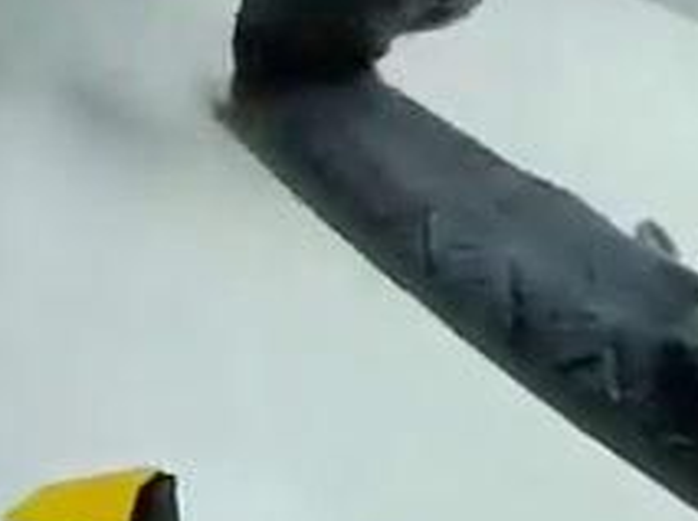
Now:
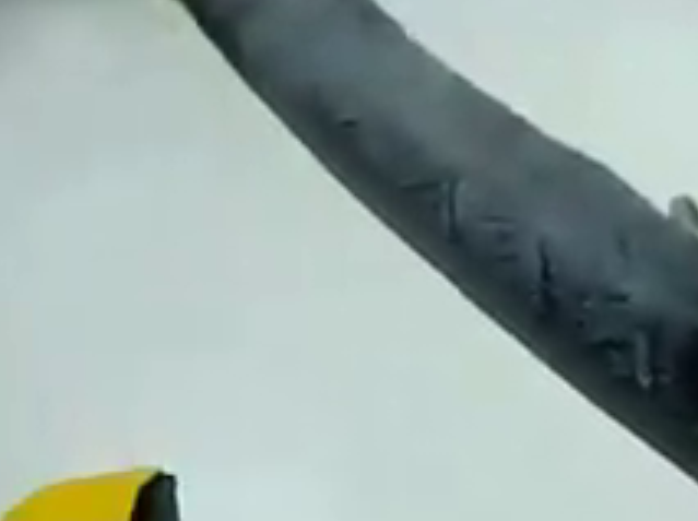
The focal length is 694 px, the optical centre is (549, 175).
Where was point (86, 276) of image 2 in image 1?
[77, 317]
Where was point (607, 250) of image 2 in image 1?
[575, 272]
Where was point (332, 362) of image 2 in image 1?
[318, 390]
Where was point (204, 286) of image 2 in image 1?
[191, 323]
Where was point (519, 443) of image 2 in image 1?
[500, 460]
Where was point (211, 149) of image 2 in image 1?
[187, 189]
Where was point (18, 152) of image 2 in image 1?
[0, 196]
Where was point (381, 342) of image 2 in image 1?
[363, 370]
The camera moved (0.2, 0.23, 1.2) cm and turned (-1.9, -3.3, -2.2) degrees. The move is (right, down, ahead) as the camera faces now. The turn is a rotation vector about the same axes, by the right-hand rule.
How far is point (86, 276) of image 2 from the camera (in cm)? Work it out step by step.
Same point in image 1: (77, 317)
Lens distortion: too large to triangulate
Depth ≈ 18.1 cm
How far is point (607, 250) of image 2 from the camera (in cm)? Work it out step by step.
Same point in image 1: (575, 272)
Lens distortion: small
Without the rotation = (575, 272) rotated by (1.9, 3.3, 2.2) degrees = (612, 251)
Disparity in x = 612 - 607 = 5 px, too small to triangulate
Depth ≈ 24.8 cm
